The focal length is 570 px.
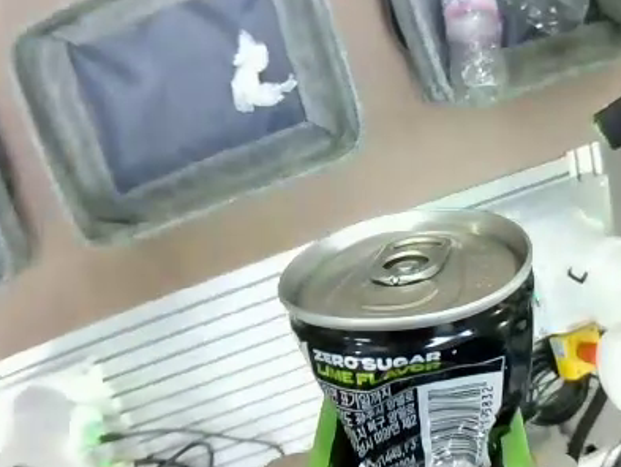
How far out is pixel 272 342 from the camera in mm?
802

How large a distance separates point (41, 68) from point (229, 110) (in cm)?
19.5

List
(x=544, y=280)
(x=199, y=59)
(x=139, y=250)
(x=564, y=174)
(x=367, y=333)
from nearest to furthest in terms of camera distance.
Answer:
(x=367, y=333)
(x=199, y=59)
(x=139, y=250)
(x=544, y=280)
(x=564, y=174)

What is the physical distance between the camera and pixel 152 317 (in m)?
0.761

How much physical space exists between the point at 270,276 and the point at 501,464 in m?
0.660

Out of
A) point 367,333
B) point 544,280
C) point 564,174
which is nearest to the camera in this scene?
point 367,333

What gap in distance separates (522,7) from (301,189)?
1.034ft

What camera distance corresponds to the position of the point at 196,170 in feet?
1.890

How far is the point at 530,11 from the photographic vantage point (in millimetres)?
571

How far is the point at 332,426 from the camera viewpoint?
123mm

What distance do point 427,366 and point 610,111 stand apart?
0.280m

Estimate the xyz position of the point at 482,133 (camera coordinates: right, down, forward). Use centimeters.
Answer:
(19.0, -11.3, 61.3)

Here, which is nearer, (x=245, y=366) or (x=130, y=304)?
(x=130, y=304)

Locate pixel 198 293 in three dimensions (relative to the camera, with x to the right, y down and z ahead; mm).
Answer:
(-152, 79, 759)

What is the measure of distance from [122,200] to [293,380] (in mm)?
396

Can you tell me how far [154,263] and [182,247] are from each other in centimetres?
3.6

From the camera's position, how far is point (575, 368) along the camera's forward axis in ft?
2.710

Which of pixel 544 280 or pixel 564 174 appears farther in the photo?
pixel 564 174

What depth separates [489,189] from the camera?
0.793 meters

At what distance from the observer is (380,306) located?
9.9cm

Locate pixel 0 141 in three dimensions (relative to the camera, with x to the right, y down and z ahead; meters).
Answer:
(-0.324, -0.098, 0.534)

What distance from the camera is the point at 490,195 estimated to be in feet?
2.642

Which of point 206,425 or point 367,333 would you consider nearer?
point 367,333
